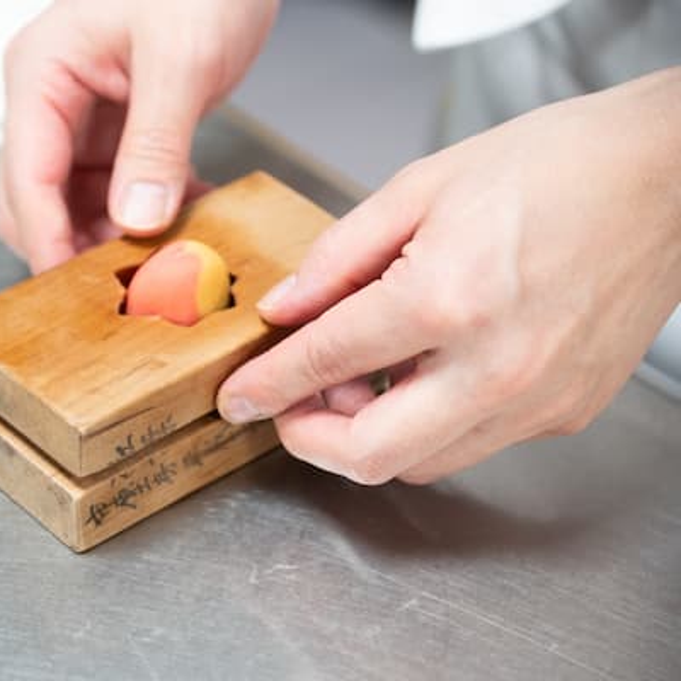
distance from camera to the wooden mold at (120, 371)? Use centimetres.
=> 66.7 cm
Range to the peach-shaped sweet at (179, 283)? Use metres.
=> 0.692 m
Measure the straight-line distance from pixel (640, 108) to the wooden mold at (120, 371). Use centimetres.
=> 19.8 cm
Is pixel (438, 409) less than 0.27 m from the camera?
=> no
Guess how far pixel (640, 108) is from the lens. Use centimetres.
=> 66.7 cm
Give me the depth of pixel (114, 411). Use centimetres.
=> 65.1 cm
